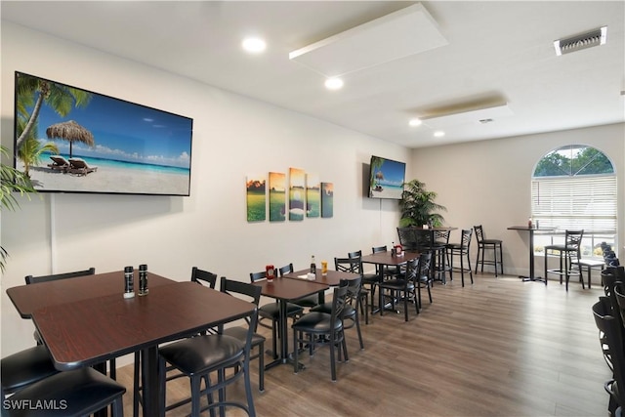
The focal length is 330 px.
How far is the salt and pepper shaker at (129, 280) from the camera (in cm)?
200.6
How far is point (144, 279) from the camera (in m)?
2.053
